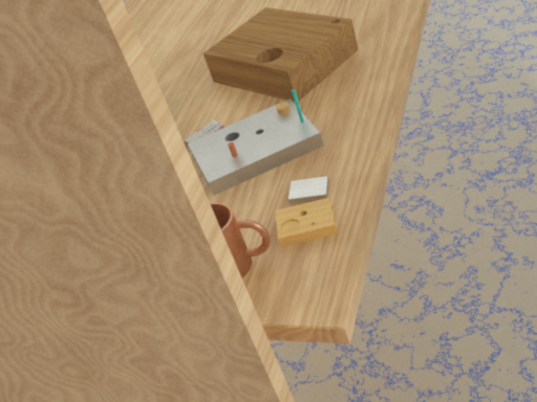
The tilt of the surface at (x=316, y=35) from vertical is 90 degrees.
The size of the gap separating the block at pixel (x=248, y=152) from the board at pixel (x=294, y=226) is 11.5 cm.
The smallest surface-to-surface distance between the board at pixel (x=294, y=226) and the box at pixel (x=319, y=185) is 1.7 cm.
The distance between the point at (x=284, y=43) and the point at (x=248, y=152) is 26.6 cm.
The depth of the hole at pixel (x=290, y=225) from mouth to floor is 0.4 cm.
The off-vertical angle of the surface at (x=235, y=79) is 0 degrees.
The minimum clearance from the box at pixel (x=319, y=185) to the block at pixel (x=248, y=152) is 5.9 cm.
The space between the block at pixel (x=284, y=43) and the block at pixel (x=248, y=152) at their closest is 2.5 cm.
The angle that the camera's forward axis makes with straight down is 53 degrees.
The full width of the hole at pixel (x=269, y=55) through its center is 4.9 cm.
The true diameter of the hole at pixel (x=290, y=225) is 2.6 cm.
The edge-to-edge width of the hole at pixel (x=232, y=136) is 2.5 cm.
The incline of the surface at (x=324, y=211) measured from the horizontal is 0 degrees.
